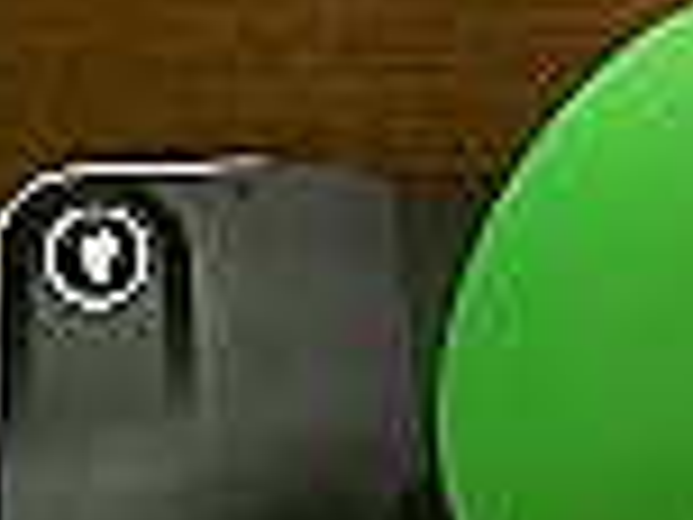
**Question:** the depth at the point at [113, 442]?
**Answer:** Approximately 42.4 centimetres.

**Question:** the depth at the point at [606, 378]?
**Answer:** Approximately 9.7 centimetres.

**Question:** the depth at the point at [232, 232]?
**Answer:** Approximately 47.2 centimetres.

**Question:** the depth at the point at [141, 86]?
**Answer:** Approximately 74.7 centimetres.

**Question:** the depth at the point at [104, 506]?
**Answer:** Approximately 41.5 centimetres.

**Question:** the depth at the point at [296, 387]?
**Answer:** Approximately 45.3 centimetres.

